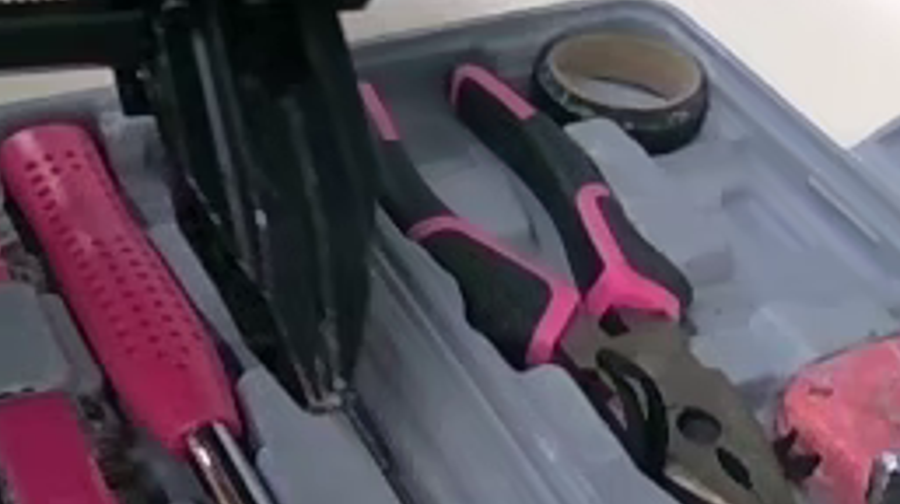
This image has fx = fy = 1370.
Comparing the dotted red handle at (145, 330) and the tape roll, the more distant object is the tape roll.
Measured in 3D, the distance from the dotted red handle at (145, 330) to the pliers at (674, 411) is 4 in.
